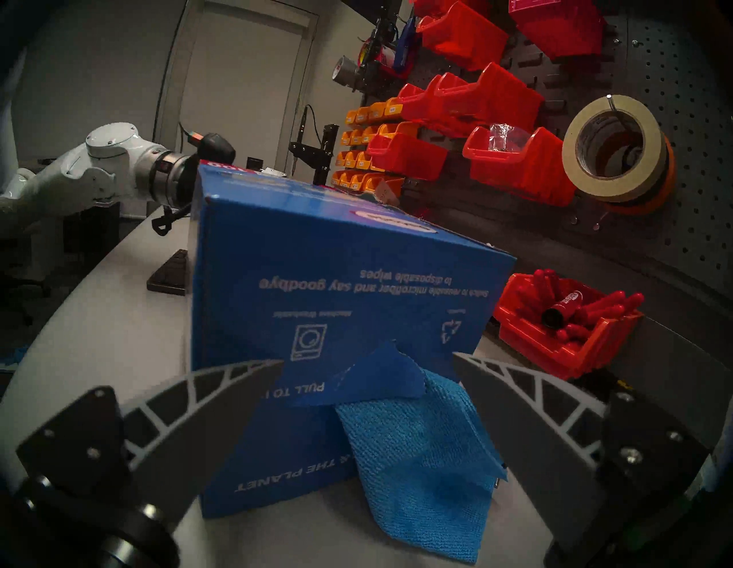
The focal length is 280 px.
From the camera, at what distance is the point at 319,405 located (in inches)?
5.43

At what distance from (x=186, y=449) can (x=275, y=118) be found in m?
2.753

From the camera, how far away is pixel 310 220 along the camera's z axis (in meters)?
0.099

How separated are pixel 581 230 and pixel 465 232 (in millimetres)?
229

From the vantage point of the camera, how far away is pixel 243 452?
0.417 feet

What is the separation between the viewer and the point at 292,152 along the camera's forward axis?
0.921 meters

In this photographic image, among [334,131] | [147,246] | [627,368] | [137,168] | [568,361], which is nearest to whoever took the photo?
[568,361]

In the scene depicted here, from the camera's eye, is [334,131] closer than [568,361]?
No

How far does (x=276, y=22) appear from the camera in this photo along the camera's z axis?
192.2 centimetres

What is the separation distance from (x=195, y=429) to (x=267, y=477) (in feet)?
0.350

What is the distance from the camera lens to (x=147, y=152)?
1.045 ft

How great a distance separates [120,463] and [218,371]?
0.135ft

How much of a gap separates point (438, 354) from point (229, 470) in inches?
5.19

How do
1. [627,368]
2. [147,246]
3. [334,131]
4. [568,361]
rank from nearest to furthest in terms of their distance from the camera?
[568,361]
[627,368]
[147,246]
[334,131]

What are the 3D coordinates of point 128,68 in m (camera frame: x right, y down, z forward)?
(-1.821, -1.664, 1.630)

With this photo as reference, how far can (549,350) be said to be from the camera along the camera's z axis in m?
0.231

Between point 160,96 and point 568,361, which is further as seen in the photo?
point 160,96

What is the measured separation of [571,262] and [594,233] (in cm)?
5.4

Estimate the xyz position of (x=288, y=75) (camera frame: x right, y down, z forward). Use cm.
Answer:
(-62.6, -175.8, 216.7)

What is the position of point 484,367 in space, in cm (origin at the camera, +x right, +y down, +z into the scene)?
(4.0, 2.8, 8.9)

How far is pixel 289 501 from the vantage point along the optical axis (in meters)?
0.164

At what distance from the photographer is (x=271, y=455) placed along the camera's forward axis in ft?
0.452

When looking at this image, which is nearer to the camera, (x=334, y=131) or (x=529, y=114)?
(x=529, y=114)
